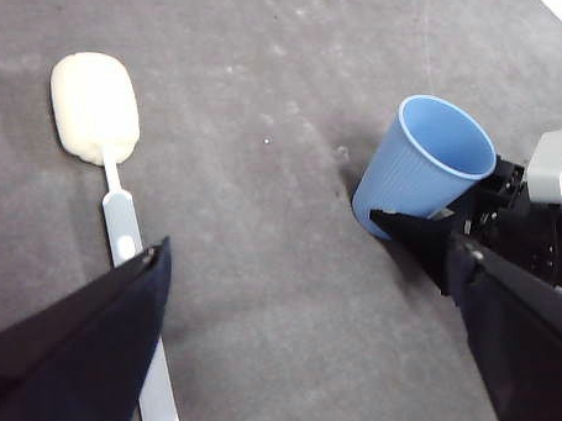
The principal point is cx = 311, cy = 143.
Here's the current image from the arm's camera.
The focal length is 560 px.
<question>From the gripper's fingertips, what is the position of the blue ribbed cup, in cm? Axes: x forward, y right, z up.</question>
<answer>(28.2, 6.5, 0.0)</answer>
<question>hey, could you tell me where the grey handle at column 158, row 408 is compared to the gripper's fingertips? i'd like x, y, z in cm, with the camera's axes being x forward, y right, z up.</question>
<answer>(18.1, -8.5, -12.0)</answer>
